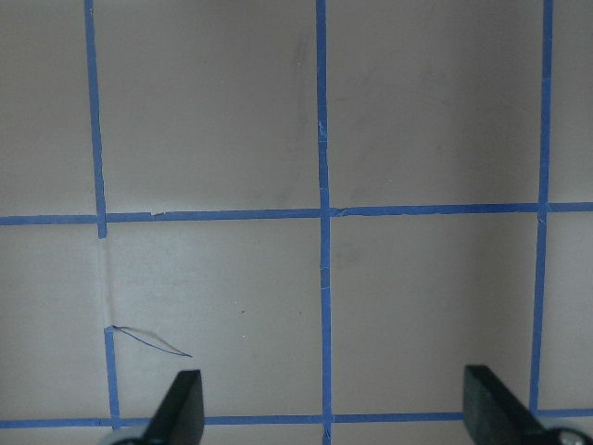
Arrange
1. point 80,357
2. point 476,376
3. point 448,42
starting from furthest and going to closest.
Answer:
point 80,357 > point 448,42 > point 476,376

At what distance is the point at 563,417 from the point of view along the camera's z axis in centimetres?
49.8

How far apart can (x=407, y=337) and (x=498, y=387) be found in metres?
0.38

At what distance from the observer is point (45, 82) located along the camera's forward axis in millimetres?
461

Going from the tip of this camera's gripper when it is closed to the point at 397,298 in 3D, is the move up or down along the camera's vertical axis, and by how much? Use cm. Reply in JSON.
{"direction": "down", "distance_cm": 2.8}

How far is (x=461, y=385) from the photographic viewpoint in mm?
494

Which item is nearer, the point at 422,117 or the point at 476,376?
the point at 476,376

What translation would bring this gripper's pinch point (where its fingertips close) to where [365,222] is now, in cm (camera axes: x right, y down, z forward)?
(6.2, -5.7, 31.4)

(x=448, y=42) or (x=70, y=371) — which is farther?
(x=70, y=371)

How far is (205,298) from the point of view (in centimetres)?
48.5

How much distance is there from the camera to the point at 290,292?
48.4 centimetres

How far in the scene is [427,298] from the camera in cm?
48.3

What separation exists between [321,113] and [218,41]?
0.13 metres

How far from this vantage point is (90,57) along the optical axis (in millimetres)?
457

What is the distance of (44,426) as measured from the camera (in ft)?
1.65

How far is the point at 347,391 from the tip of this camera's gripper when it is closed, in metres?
0.36

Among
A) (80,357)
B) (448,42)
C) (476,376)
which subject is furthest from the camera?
(80,357)

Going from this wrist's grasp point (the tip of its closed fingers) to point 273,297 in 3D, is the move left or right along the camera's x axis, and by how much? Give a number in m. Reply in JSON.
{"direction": "left", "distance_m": 0.039}

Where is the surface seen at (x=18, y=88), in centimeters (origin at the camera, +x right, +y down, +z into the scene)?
(-30.1, -14.4, 46.1)

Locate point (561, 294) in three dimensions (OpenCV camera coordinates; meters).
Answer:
(0.294, 0.081, 0.482)

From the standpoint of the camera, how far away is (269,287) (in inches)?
19.03

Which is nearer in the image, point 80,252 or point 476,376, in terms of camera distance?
point 476,376

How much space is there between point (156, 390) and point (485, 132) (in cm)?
46.9

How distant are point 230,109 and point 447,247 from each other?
281 mm

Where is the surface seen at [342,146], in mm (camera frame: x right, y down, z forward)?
(47, -83, 466)

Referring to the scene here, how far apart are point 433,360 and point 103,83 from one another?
1.556 feet
